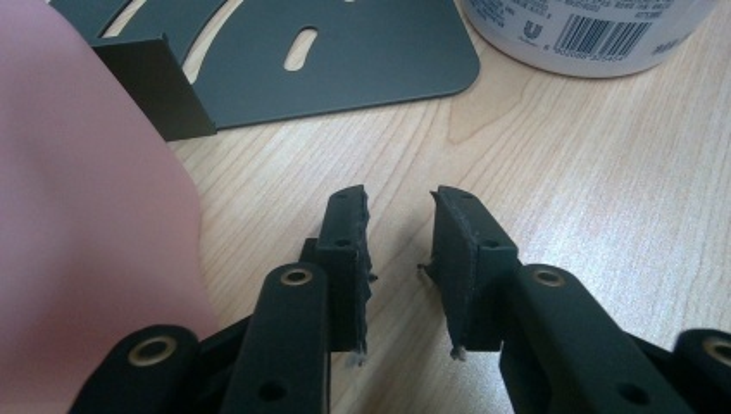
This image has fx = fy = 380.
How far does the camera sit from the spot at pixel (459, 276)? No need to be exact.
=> 8 cm
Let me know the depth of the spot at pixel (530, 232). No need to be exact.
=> 11 cm
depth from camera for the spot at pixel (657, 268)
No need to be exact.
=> 11 cm
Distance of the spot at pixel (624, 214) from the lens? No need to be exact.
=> 12 cm
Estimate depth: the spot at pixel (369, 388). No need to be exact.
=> 10 cm
